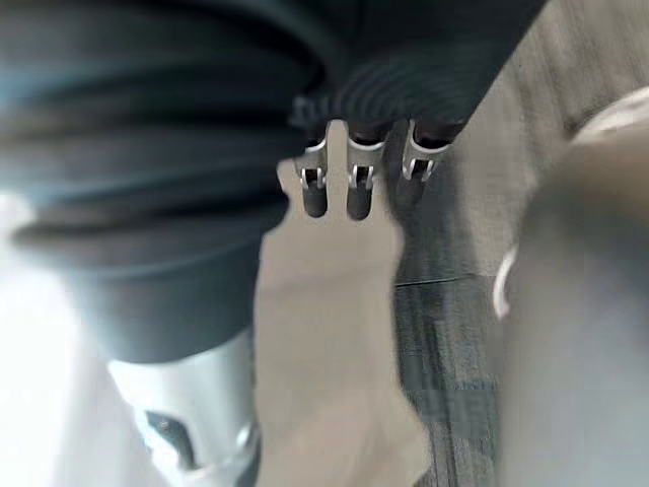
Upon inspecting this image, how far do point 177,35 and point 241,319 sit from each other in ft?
0.185

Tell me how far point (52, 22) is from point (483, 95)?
0.089m

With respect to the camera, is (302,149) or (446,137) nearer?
(302,149)

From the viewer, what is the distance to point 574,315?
15.2 cm

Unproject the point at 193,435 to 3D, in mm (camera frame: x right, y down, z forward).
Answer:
(-31, 45, 76)

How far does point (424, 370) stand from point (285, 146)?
0.588 m

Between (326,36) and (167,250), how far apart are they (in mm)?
47

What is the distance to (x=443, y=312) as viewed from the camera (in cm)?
54.7

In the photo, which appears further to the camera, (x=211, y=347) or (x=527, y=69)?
(x=527, y=69)

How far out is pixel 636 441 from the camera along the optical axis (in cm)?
12.6

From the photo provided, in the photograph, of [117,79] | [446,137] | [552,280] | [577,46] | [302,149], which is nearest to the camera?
[117,79]

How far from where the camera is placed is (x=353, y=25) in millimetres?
54

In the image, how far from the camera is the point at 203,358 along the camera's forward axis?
0.233ft

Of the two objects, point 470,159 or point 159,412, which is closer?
point 159,412

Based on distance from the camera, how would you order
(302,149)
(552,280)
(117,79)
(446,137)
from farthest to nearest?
(552,280) > (446,137) > (302,149) > (117,79)

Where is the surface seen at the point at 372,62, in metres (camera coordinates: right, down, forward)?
(0.011, -0.039, 0.062)

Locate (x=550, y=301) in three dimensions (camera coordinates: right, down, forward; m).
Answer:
(0.124, 0.024, 0.162)

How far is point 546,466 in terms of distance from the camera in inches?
5.71

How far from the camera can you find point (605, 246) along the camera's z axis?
15.0 cm

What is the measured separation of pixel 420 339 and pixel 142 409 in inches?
22.07

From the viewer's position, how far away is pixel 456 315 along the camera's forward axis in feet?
1.750

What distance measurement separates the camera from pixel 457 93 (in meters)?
0.074

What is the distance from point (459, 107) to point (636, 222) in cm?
13.6
